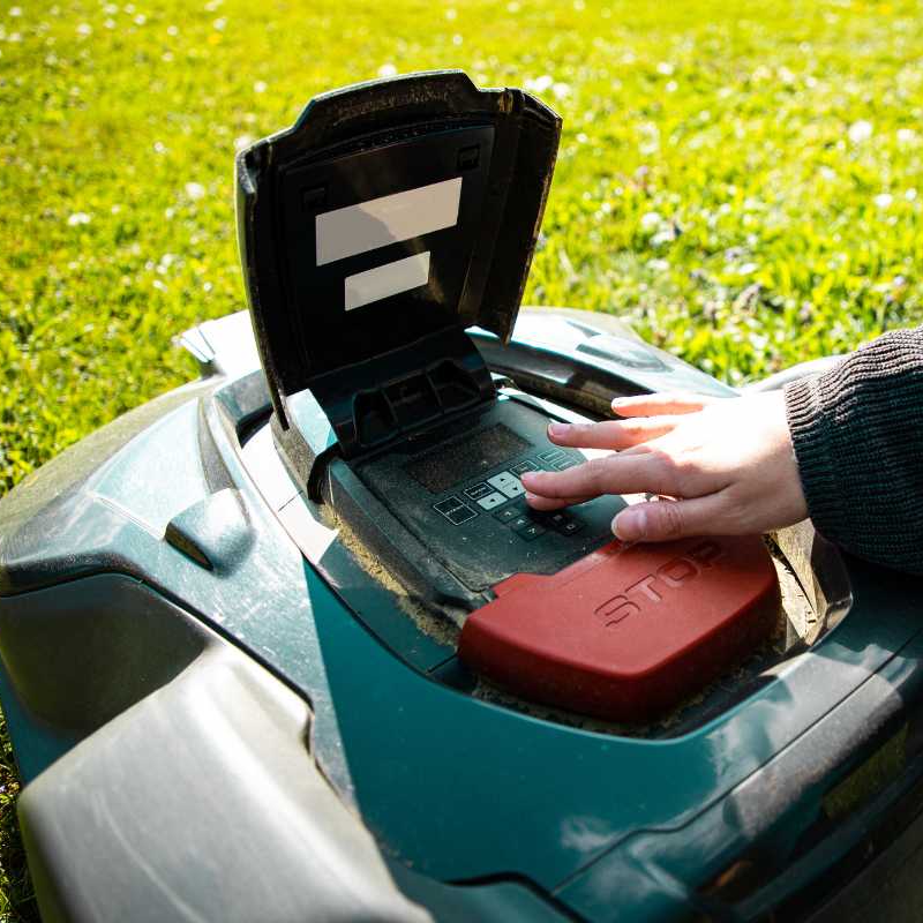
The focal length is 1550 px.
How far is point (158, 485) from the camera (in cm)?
89.9
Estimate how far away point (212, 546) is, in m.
0.825
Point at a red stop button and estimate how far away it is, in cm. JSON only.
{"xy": [625, 625], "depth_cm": 78.7}
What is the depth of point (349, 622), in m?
0.794
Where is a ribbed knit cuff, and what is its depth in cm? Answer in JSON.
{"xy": [813, 451], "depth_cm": 79.3}
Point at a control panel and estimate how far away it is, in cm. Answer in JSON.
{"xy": [487, 498], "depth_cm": 90.0}
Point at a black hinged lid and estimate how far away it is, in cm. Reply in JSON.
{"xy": [391, 237], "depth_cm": 88.9}
